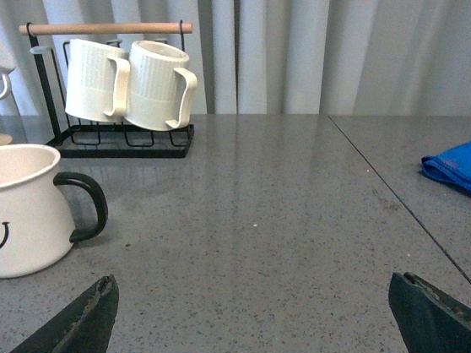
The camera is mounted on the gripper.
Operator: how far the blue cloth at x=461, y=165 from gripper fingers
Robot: Close to 437 mm.
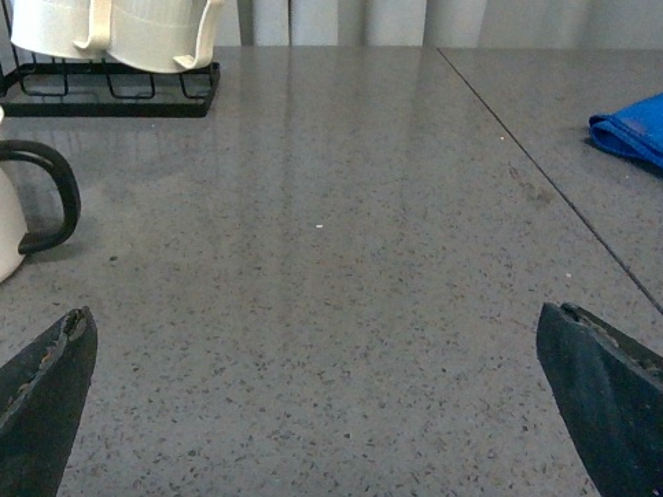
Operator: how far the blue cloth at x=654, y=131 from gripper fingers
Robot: Close to 435 mm.
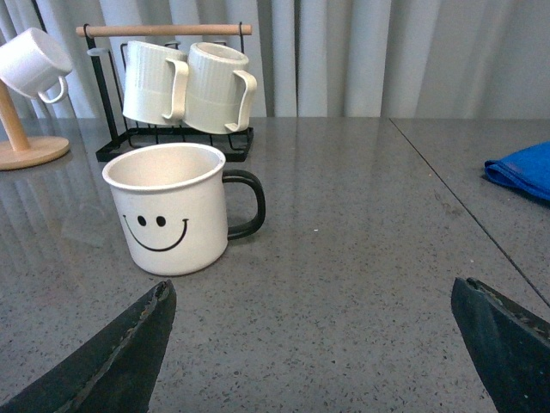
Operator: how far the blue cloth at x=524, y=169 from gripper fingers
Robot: Close to 435 mm.
